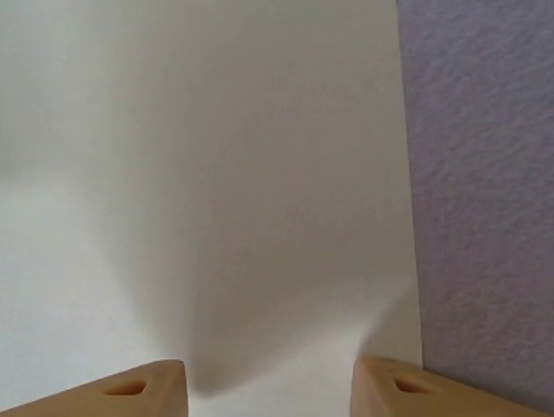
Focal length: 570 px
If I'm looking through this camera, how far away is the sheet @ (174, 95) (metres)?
From the viewpoint of this photo, the sheet @ (174, 95) is 0.091 metres away.
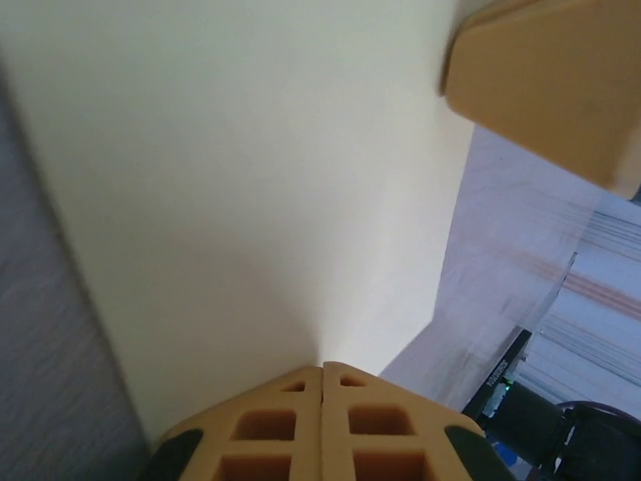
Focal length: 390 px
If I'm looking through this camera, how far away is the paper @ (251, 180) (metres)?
From the viewpoint of this photo, the paper @ (251, 180) is 0.055 metres away.
